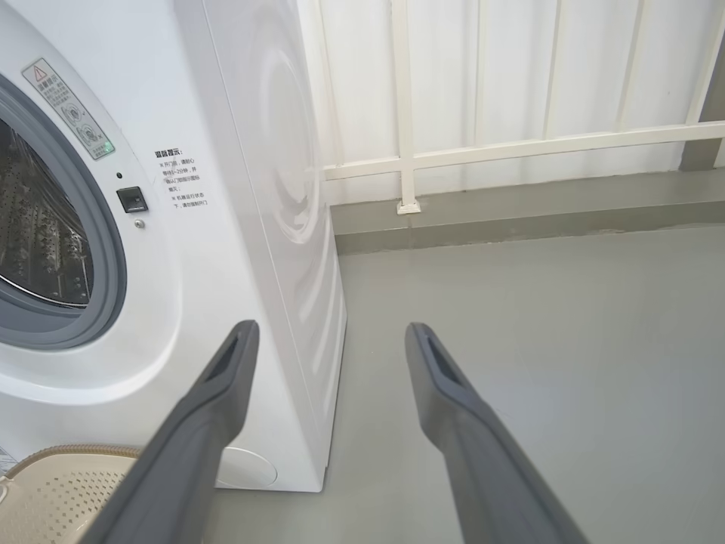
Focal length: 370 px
> Determine whether pixel (360, 484) is positioned farther from the camera than pixel (411, 291).
(1) No
(2) Yes
(1)
> i need the depth for pixel (227, 190)
(1) 1098mm
(2) 2175mm
(3) 555mm
(4) 280mm
(4)
> From this vantage point, how far off is pixel (256, 227)?
(1) 99mm
(2) 328mm
(3) 598mm
(4) 180mm
(2)
> Say the depth of pixel (705, 105).
(1) 1008mm
(2) 695mm
(3) 331mm
(4) 479mm
(1)
